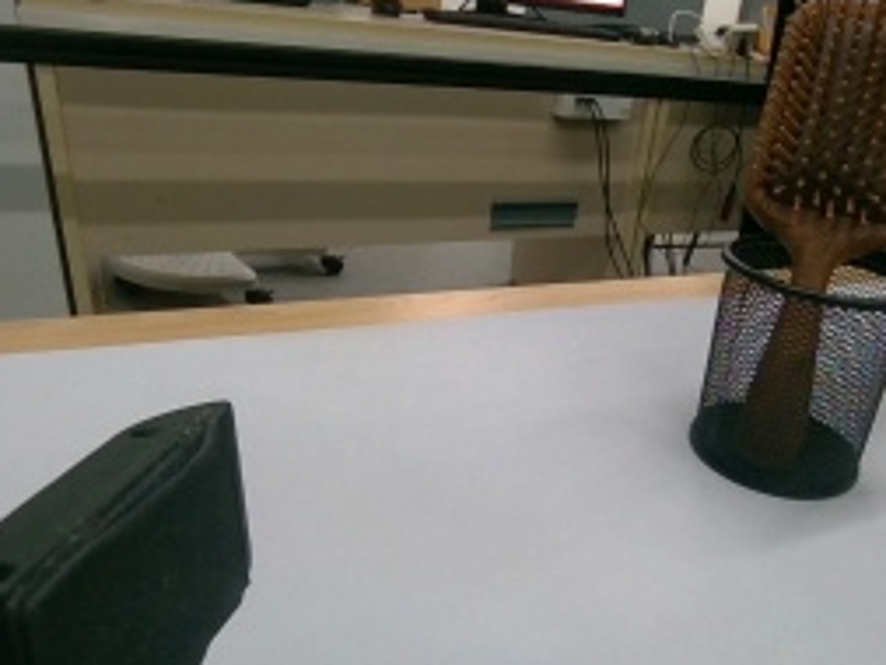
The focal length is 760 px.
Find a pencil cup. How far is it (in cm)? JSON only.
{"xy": [807, 344], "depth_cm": 31.4}
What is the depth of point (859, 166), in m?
0.342
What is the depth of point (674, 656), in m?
0.251
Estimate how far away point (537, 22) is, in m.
1.746
